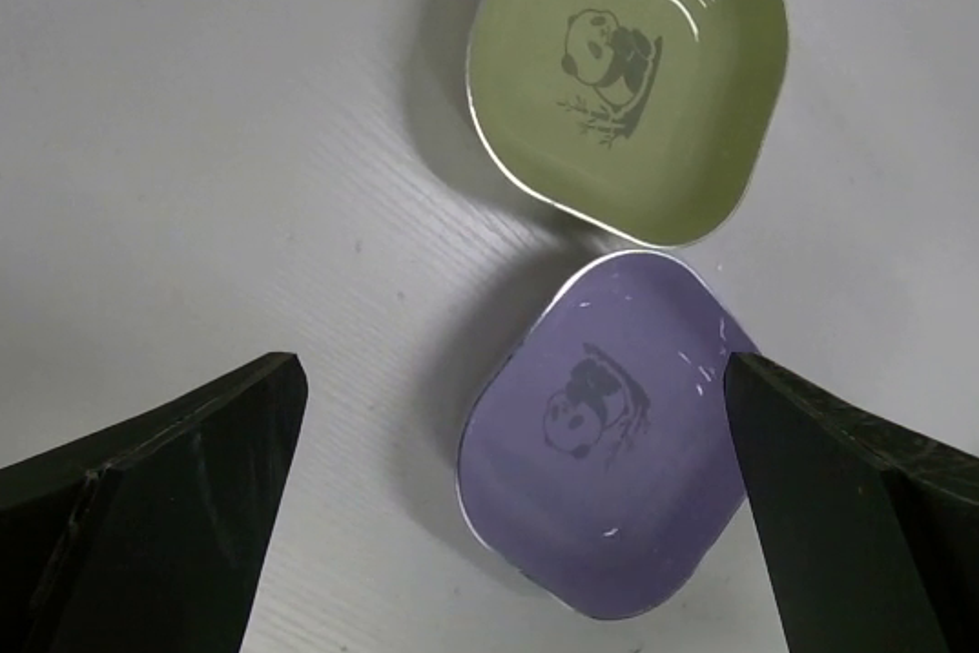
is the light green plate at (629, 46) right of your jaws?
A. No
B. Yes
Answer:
B. Yes
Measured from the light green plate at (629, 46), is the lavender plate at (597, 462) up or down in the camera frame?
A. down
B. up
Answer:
A. down
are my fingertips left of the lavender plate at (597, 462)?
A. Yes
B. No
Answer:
A. Yes
